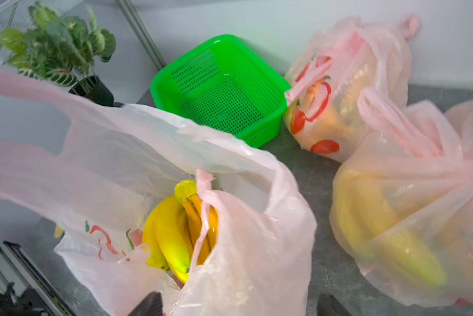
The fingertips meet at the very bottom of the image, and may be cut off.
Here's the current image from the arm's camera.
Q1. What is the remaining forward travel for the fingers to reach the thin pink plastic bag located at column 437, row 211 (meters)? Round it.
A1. About 0.13 meters, forward only.

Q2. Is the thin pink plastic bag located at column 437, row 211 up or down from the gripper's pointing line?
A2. For pointing at the thin pink plastic bag located at column 437, row 211, the required vertical shift in gripper coordinates is down.

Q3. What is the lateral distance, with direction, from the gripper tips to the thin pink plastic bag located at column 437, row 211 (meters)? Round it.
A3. Roughly 0.21 meters to the right for the thin pink plastic bag located at column 437, row 211.

